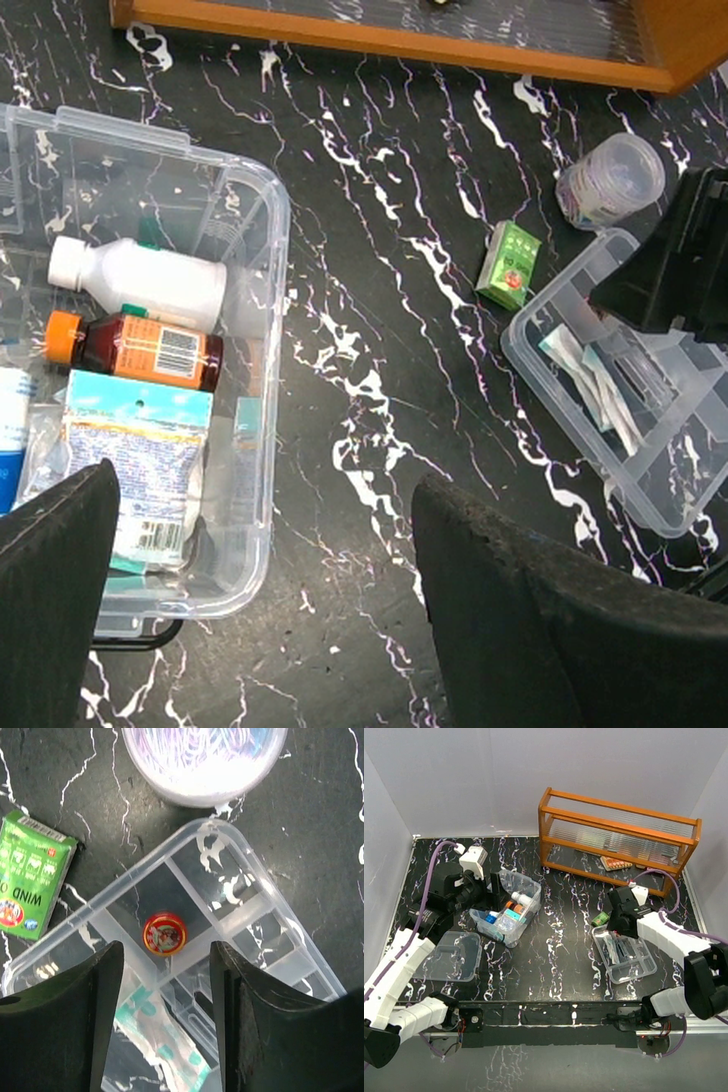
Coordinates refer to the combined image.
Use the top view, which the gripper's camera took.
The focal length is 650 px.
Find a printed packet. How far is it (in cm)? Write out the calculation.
Location: (135, 466)
Edges: (118, 566), (141, 381)
Apparent size = sqrt((141 - 118)^2 + (566 - 381)^2) = 186 px
Real size: about 10.1 cm
Depth = focal length * real size / apparent size = 650 * 10.1 / 186 = 35.3 cm
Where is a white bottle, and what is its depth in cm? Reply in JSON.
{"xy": [141, 278], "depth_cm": 36.9}
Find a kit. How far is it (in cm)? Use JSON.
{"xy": [248, 215], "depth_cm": 33.7}
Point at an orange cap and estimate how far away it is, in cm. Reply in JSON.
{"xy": [61, 337], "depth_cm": 35.9}
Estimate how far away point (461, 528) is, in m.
0.109
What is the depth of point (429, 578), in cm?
13.1
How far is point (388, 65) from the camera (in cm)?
50.4
